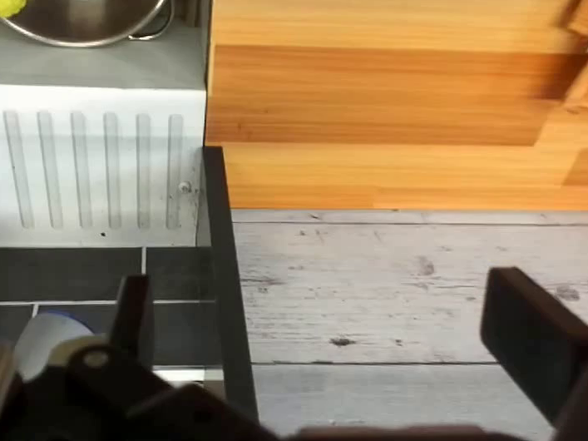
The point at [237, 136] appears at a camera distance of 35 cm.
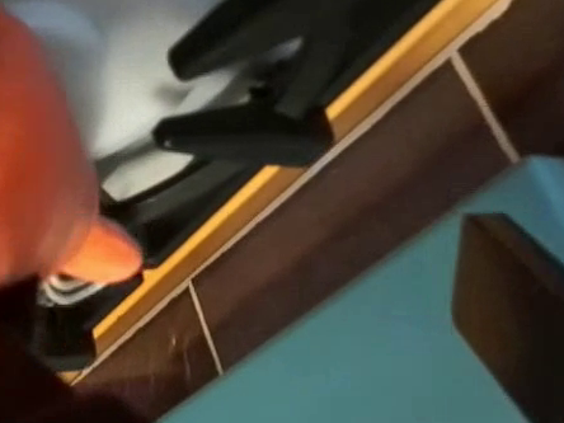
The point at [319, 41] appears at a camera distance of 16 cm.
